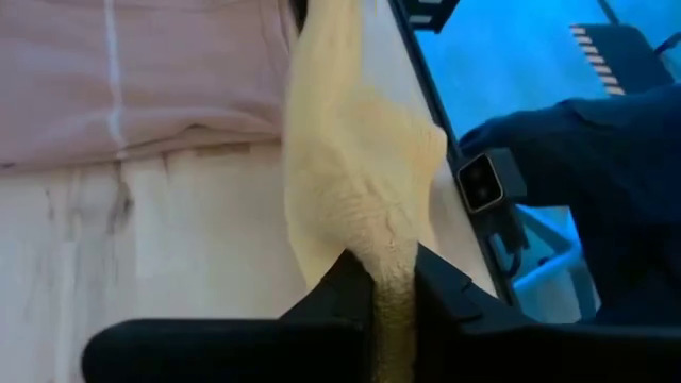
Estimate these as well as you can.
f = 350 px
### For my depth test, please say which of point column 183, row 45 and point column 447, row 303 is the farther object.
point column 183, row 45

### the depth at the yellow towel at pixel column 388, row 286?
7.9 cm

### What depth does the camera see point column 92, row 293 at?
22.4 cm

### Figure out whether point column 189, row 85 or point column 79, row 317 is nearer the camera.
point column 79, row 317

